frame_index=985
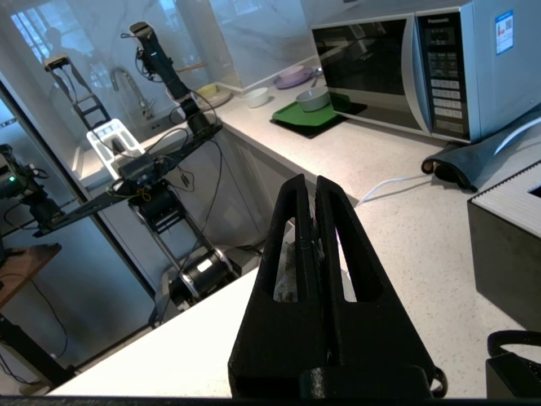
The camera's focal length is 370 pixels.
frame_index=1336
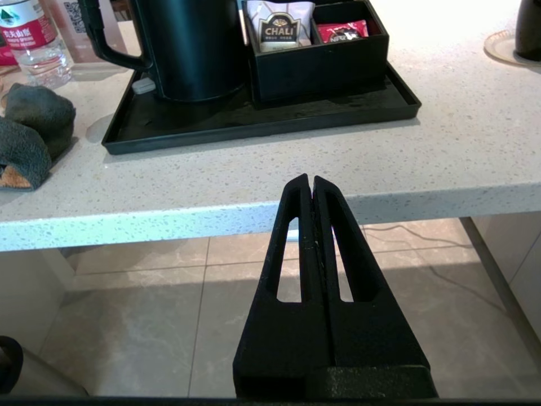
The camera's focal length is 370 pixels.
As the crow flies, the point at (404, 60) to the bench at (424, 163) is 0.24 m.
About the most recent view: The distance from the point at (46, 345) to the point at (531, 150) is 1.47 m.
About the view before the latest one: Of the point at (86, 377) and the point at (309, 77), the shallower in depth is the point at (86, 377).
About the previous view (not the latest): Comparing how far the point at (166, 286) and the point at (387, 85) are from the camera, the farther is the point at (166, 286).
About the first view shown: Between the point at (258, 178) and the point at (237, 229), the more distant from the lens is the point at (237, 229).
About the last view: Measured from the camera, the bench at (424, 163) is 0.37 m away.
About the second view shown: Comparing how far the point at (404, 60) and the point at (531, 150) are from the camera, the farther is the point at (404, 60).
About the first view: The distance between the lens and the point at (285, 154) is 1.07 m.
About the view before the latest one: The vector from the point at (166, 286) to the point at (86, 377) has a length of 1.13 m.
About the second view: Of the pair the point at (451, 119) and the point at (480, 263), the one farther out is the point at (480, 263).
